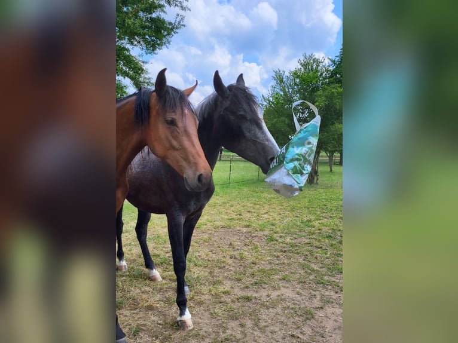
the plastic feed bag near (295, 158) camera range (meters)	1.64
